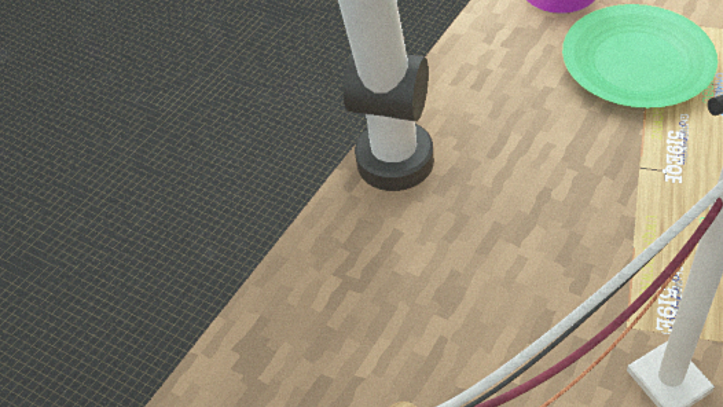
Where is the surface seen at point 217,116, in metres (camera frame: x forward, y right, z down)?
(2.269, -0.352, -0.216)

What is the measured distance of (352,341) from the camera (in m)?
1.014

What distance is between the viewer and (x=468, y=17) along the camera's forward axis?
1.349 metres

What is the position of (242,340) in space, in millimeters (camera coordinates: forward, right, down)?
(1032, -133, 154)

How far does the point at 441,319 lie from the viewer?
101.9 cm

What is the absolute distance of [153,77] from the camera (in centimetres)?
238.1

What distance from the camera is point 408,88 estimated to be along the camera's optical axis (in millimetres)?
1023

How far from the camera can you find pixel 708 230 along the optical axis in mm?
722

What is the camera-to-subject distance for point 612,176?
3.690ft

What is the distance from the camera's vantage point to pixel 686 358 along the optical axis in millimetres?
871

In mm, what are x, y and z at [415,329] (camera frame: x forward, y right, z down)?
(1015, 61, 142)

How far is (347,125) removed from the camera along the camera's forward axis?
220.4cm
